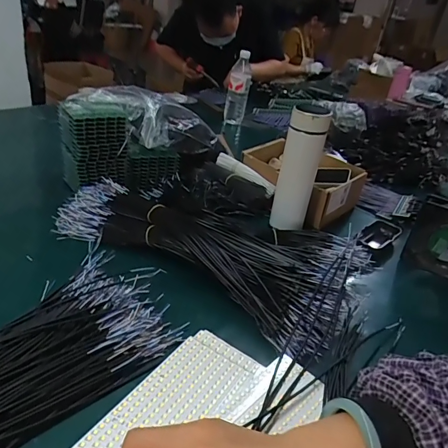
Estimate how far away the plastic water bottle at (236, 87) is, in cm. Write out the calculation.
Endpoints: (243, 49), (234, 125)
Real size ≈ 26.0 cm
Size in the image = √((243 - 234)² + (125 - 49)²) = 77 px
Focal length ≈ 390 px
Depth = focal length × real size / size in the image = 390 × 26.0 / 77 = 131.7 cm
